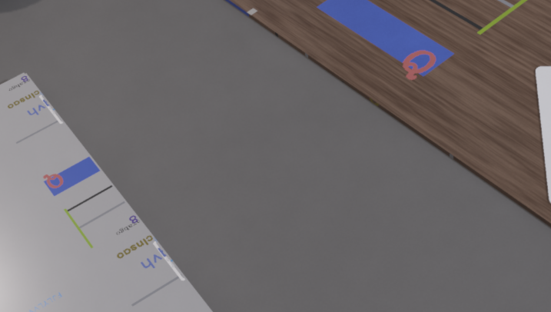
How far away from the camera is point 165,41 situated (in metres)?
0.516

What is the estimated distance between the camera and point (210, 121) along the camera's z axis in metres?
0.474

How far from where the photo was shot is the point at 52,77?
1.662 ft

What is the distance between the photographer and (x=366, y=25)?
19.90 inches

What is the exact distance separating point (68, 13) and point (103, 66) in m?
0.053

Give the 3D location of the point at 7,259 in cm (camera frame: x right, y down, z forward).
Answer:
(-11.6, 4.5, 41.3)

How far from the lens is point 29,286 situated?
1.320 feet

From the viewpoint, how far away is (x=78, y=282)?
0.401 m

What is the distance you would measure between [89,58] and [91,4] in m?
0.046

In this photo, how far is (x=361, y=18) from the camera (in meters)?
0.510

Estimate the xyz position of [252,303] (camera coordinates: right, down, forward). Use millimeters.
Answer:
(-10, 62, 402)

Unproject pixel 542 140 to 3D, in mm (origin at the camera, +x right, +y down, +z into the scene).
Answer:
(122, -7, 442)

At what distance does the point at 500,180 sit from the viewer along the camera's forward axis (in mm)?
429

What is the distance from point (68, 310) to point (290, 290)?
92mm

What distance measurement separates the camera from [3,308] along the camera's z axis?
396 millimetres

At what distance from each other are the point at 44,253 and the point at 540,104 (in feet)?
0.780

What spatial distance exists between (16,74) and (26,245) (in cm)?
12.9
